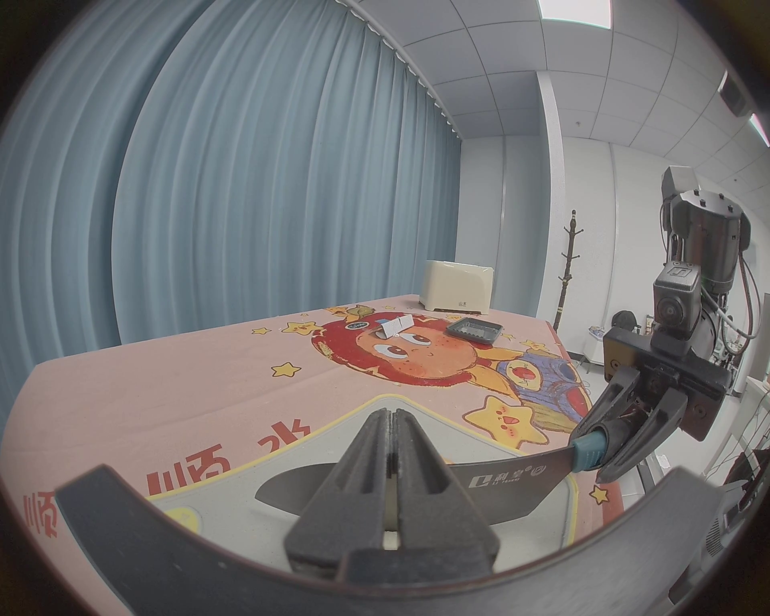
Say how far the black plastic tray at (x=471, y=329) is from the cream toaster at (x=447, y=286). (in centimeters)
19.7
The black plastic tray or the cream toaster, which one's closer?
black plastic tray
